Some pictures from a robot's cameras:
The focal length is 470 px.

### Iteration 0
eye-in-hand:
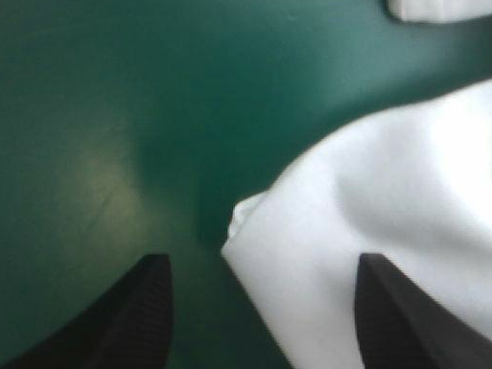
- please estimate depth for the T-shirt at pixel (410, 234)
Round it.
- roughly 12 cm
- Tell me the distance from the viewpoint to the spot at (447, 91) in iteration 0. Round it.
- roughly 13 cm

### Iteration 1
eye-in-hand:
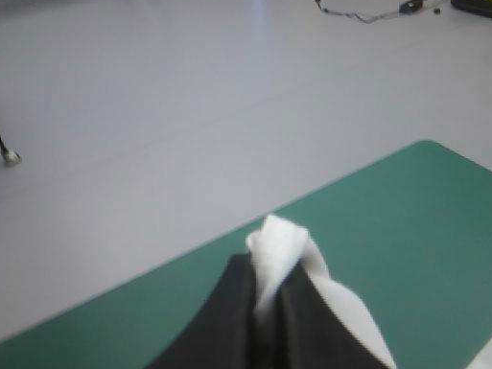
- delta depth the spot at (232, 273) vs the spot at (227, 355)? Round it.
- roughly 3 cm
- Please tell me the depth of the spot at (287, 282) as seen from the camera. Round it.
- roughly 10 cm
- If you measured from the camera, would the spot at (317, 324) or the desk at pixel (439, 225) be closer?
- the spot at (317, 324)
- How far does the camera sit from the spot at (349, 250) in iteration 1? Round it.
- roughly 74 cm

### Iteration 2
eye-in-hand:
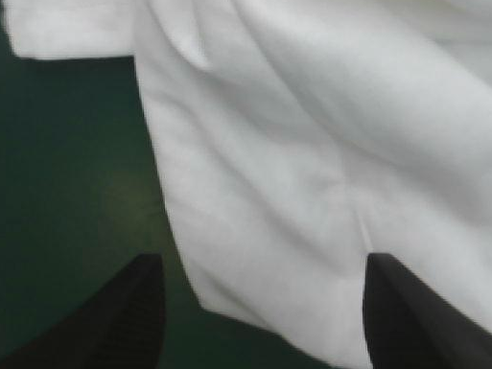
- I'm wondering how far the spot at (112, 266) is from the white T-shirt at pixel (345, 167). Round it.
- roughly 10 cm
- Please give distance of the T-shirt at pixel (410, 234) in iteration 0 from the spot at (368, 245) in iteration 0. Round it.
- roughly 1 cm
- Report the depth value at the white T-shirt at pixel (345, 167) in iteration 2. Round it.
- roughly 17 cm
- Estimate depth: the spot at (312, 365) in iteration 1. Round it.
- roughly 7 cm
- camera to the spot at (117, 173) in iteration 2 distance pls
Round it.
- roughly 18 cm
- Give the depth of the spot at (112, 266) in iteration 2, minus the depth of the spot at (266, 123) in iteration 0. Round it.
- 6 cm
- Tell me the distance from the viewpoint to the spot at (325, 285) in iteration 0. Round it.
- roughly 13 cm
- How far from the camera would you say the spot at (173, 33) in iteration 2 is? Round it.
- roughly 16 cm
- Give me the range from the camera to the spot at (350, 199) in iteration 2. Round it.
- roughly 18 cm
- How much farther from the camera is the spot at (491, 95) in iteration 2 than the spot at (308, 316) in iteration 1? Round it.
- 6 cm
